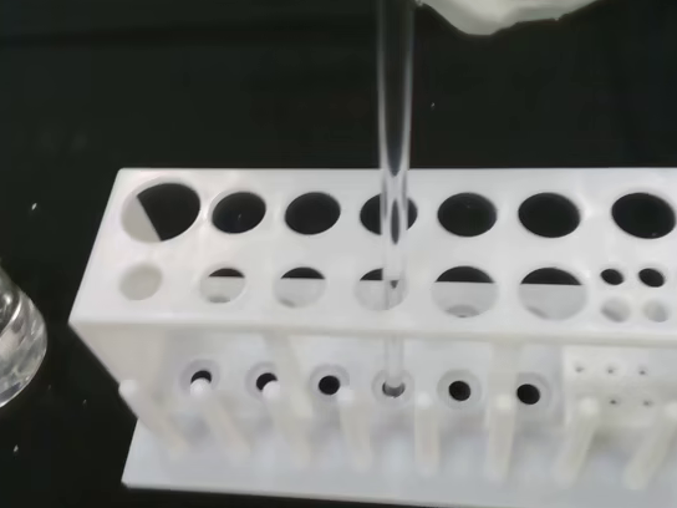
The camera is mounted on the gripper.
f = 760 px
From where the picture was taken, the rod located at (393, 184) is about 11.3 inches away.
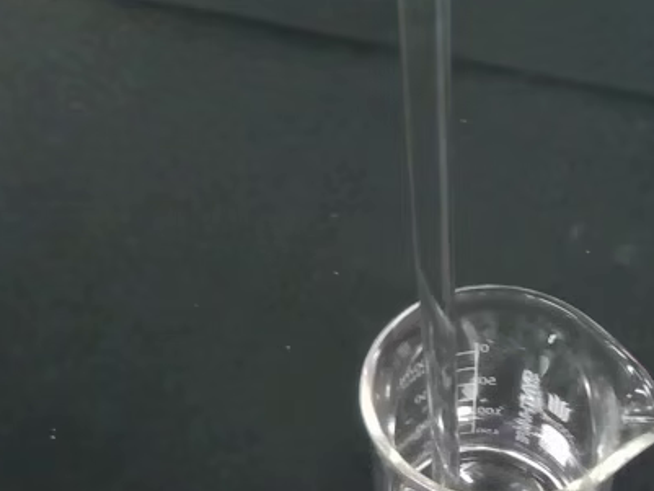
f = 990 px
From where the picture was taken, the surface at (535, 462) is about 12.6 inches away.
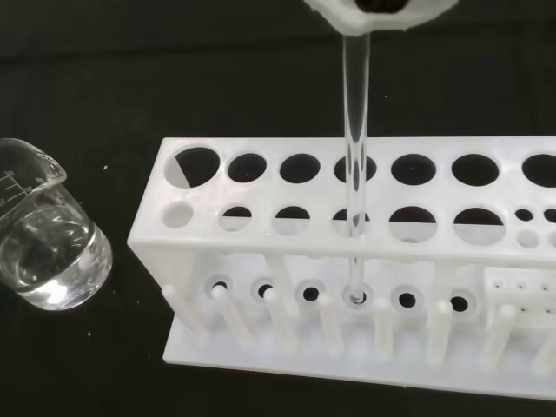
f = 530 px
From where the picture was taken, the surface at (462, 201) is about 9.8 inches away.
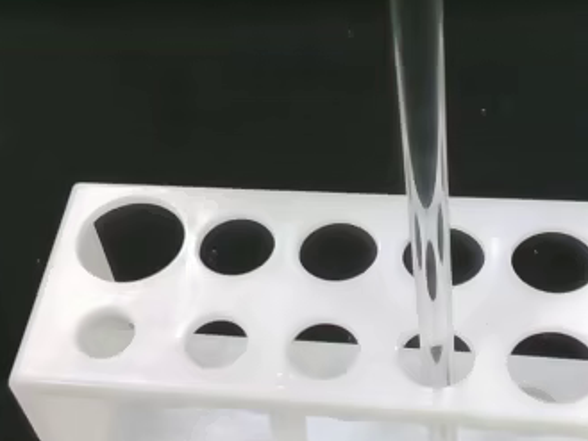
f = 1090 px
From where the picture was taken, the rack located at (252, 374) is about 10.9 inches away.
